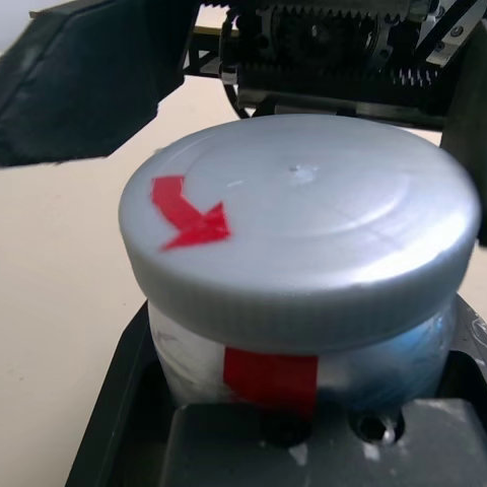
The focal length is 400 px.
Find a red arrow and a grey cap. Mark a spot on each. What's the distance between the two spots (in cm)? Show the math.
Red arrow: pixel (199, 228), depth ≈ 5.9 cm
Grey cap: pixel (282, 233), depth ≈ 5.7 cm
Gap across the image ≈ 1.2 cm
Depth gap = 5.9 - 5.7 = 0.2 cm
Distance = sqrt(gap across the image^2 + depth gap^2) = sqrt(1.2^2 + 0.2^2) = 1.2 cm
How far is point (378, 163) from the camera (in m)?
0.070
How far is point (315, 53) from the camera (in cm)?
13.0
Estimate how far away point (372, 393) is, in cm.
6.3
